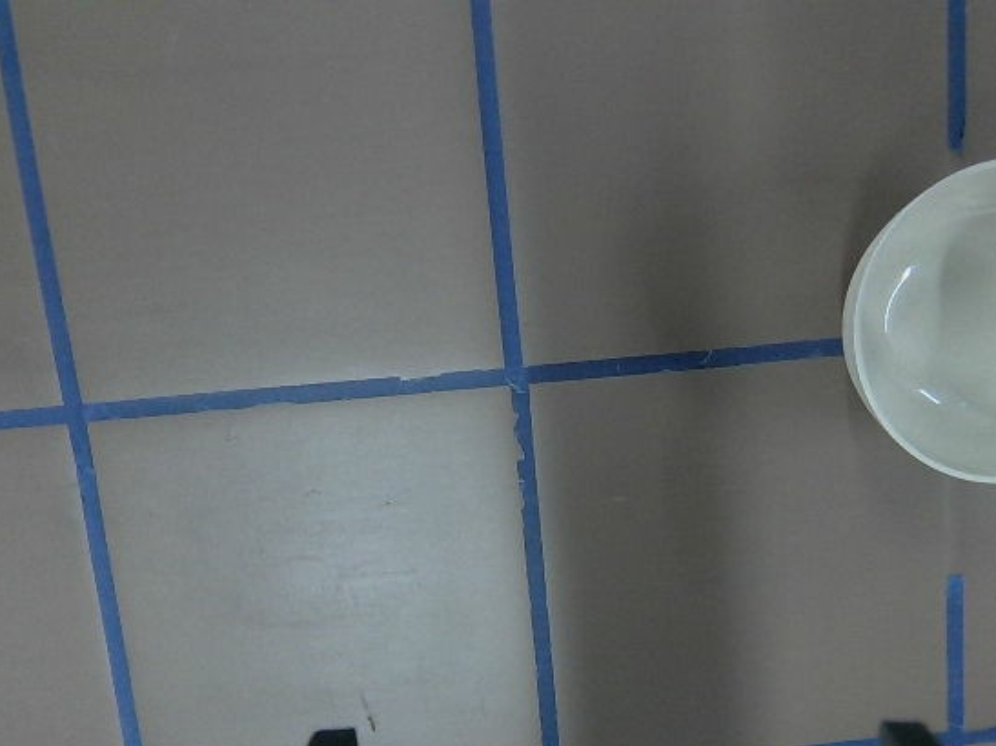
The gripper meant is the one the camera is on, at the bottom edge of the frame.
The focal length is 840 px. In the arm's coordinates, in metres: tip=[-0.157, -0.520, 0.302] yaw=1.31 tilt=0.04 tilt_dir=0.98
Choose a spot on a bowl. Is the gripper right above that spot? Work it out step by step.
Bowl: at (989, 319)
Going straight down, the gripper lands at: (554, 473)
Gap right in the image ~ 0.239 m
Gap up in the image ~ 0.080 m
Image right, in the arm's axes = (cos(yaw), sin(yaw)) = (cos(1.31), sin(1.31)) = (0.258, 0.966)
Image up, in the arm's axes = (-sin(yaw), cos(yaw)) = (-0.966, 0.258)
Move = gap right * image right + gap up * image up = 0.239 * (0.258, 0.966) + 0.080 * (-0.966, 0.258) = (-0.016, 0.252) m
New position = tip + move = (-0.157, -0.520) + (-0.016, 0.252) = (-0.173, -0.268) m
Length of the move = sqrt((-0.016)**2 + 0.252**2) = 0.253 m
Lined up (within 0.02 m)? 0.253 >= 0.02, so no
